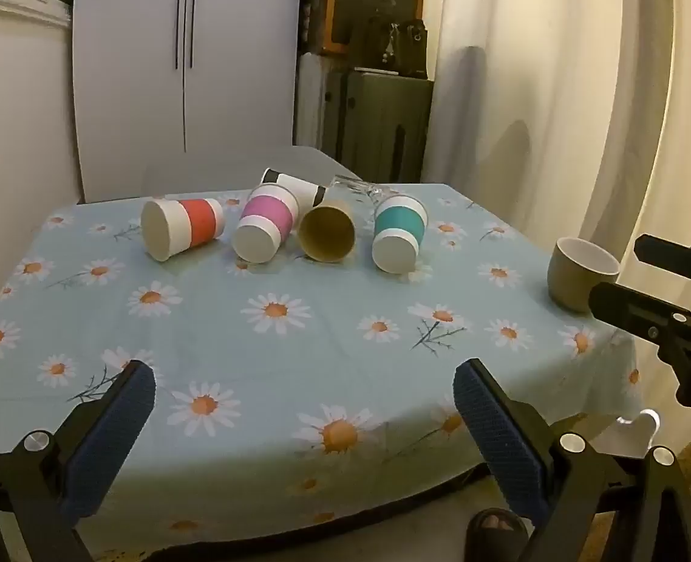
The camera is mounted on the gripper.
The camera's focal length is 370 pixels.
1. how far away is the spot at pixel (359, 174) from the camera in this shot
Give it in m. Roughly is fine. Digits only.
1.34
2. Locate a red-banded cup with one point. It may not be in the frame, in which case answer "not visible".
(184, 228)
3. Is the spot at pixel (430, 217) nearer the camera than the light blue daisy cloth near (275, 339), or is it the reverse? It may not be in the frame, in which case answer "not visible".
light blue daisy cloth near (275, 339)
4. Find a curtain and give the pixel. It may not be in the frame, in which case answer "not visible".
(578, 66)
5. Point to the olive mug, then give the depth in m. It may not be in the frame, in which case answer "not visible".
(582, 274), 0.39m
